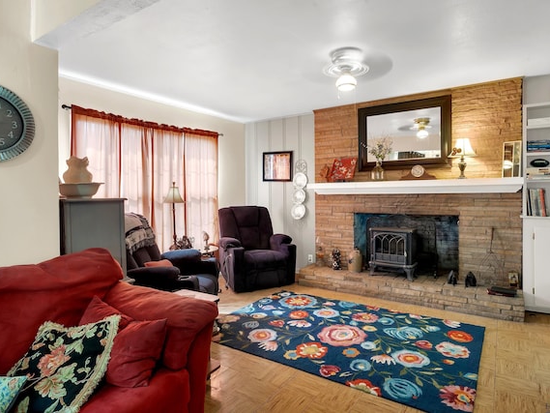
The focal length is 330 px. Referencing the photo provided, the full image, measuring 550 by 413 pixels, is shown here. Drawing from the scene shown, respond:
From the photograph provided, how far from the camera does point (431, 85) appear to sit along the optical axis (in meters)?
3.74

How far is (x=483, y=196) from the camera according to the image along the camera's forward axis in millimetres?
3706

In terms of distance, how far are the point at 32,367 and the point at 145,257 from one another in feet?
6.49

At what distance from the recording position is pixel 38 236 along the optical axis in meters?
2.01

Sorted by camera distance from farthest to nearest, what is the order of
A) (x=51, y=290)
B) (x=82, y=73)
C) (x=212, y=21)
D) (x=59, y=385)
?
(x=82, y=73), (x=212, y=21), (x=51, y=290), (x=59, y=385)

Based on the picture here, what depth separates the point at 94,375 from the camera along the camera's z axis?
1367 mm

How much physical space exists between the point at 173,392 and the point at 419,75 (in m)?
3.54

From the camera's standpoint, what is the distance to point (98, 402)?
130 cm

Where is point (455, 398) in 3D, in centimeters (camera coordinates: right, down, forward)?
(113, 120, 202)

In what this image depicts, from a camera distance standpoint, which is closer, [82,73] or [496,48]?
[496,48]

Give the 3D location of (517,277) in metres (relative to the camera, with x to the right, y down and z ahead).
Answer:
(2.63, 0.77, 3.51)

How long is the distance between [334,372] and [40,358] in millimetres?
1784

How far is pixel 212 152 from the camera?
16.6ft

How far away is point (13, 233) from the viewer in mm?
1909

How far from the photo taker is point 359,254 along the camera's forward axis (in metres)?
4.44

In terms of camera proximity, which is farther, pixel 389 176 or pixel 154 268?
pixel 389 176

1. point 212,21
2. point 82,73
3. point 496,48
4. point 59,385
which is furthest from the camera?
point 82,73

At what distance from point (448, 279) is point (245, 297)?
243 cm

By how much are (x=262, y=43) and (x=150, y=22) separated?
33.3 inches

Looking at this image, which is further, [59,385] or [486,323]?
[486,323]

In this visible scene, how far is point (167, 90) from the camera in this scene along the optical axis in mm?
3938

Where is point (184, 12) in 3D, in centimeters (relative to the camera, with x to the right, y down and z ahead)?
(-61, -130, 222)

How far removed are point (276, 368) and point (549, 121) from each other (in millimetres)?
3575
